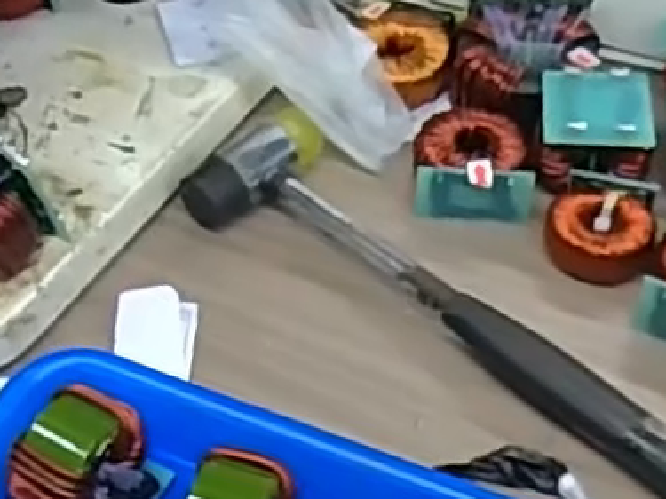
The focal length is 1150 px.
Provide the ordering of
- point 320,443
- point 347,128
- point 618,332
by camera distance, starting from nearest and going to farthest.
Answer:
1. point 320,443
2. point 618,332
3. point 347,128

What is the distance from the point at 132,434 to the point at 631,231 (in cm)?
22.8

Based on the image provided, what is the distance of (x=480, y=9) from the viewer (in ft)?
1.836

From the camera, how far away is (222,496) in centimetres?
36.9

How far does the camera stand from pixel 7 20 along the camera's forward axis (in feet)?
1.903

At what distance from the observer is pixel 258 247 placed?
0.514m

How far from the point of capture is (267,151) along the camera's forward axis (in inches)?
20.27

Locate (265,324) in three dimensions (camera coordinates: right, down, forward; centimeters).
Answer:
(-2.9, 3.1, 48.3)

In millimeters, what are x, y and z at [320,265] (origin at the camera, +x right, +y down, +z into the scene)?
(-6, 7, 503)

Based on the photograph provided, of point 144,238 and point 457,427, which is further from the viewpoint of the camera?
point 144,238

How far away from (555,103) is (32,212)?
0.228m

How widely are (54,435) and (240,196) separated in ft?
0.522

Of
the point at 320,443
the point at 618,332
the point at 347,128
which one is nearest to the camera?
the point at 320,443

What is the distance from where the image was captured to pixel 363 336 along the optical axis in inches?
18.85

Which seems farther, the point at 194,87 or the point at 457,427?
the point at 194,87

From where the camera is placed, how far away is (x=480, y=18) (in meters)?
0.558

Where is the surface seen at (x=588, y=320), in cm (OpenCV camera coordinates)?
(10.8, 3.0, 49.8)

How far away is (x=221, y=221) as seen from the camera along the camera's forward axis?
1.716 ft

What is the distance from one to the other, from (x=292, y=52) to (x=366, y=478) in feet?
0.704

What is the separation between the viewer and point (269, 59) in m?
0.525

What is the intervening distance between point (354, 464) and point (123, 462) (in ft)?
0.269

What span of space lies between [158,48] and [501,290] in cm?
20.5

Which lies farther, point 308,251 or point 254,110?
point 254,110
